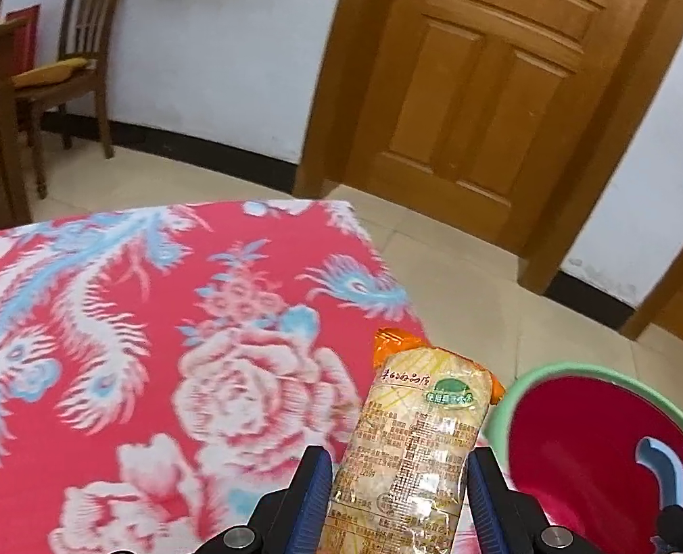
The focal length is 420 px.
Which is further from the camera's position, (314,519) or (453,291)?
(453,291)

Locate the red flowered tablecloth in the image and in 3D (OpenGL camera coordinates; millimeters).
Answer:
(74, 395), at (-166, -62, -211)

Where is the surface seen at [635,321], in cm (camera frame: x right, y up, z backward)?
(107.5, -12.7, -126.1)

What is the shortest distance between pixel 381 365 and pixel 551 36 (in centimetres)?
143.7

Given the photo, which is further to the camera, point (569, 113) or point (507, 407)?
point (569, 113)

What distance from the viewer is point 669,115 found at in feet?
2.92

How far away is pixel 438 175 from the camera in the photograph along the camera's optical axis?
1.53 m

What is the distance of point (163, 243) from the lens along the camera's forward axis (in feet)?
1.10

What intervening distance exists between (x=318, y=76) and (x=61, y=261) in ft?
3.84

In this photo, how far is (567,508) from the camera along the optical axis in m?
0.42

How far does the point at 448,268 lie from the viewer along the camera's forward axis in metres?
1.38

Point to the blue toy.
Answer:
(666, 469)

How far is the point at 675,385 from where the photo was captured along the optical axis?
115.3 centimetres

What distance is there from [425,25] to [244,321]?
4.492 ft

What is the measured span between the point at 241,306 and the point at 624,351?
4.773 ft

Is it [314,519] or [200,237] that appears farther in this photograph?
[200,237]

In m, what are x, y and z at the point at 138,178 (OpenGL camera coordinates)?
(-0.815, 0.421, -1.512)

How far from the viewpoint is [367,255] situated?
37.2 cm

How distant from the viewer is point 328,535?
10.3 cm

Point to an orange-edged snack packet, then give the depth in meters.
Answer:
(412, 469), 0.110 meters
